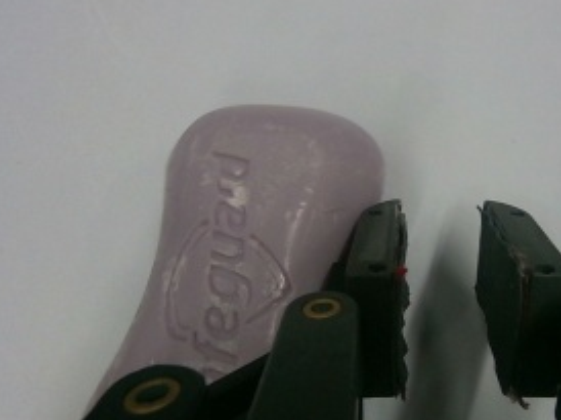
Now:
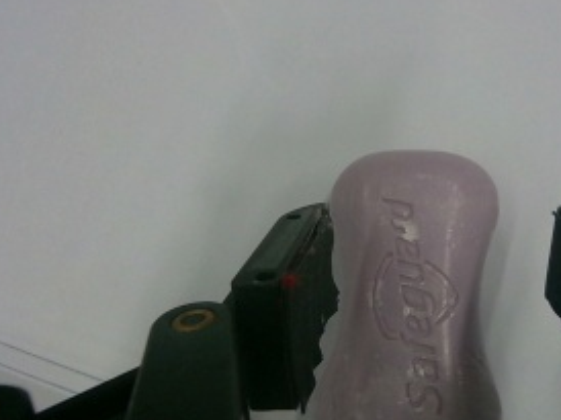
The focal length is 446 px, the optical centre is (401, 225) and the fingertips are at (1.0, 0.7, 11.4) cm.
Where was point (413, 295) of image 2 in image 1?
[224, 280]
